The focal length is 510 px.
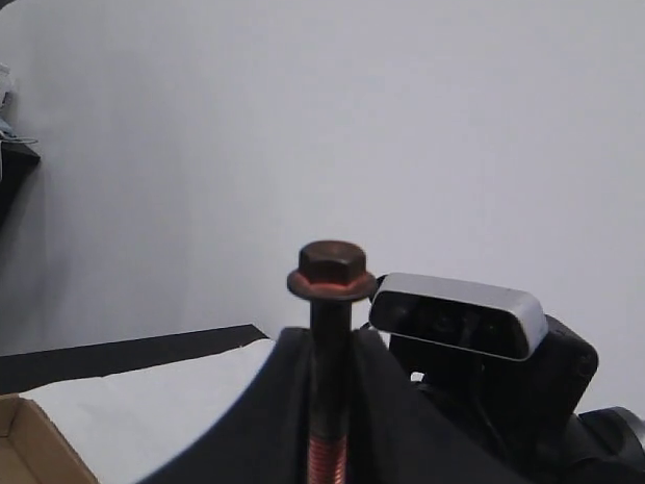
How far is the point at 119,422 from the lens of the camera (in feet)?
1.830

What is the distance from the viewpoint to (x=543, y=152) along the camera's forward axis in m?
0.720

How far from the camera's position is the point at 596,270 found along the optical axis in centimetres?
68.8

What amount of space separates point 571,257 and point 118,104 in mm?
977

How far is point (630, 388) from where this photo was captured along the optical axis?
0.666 meters

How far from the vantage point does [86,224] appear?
1.184 meters

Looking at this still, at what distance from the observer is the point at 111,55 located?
117.4 cm

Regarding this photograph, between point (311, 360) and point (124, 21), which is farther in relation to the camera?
point (124, 21)

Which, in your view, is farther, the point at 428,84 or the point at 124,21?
the point at 124,21

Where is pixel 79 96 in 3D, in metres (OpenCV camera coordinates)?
(-0.580, -0.349, 1.221)

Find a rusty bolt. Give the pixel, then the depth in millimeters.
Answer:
(329,306), 109 millimeters

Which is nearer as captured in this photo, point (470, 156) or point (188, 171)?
point (470, 156)

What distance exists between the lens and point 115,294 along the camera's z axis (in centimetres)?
112.7

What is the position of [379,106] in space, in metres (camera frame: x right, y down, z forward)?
(0.095, -0.226, 0.850)

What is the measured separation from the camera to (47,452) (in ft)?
1.468

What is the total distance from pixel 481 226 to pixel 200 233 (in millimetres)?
546

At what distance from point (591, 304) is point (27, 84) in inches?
54.26

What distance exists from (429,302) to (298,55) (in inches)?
31.42
